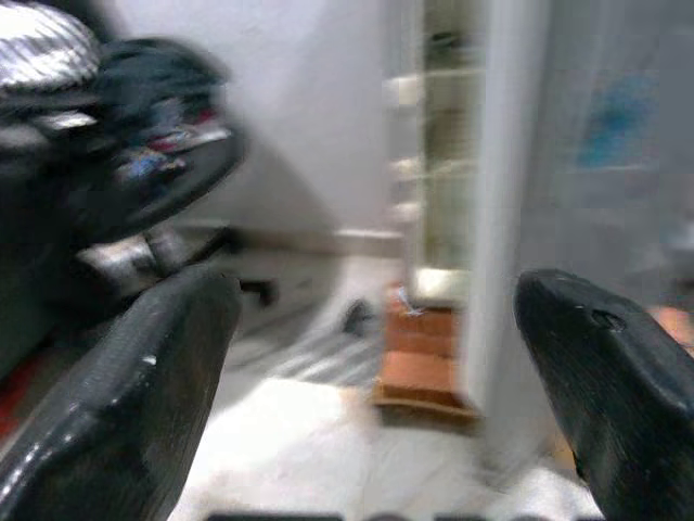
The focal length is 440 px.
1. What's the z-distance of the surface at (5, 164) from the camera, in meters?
Roughly 0.753 meters
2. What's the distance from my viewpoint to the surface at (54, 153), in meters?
Roughly 0.776 meters
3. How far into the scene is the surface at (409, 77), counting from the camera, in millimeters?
Roughly 639 millimeters
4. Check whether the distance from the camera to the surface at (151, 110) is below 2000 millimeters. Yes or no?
Yes
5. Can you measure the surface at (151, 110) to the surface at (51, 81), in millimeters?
Roughly 176 millimeters
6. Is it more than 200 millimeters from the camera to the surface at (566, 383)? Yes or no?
No
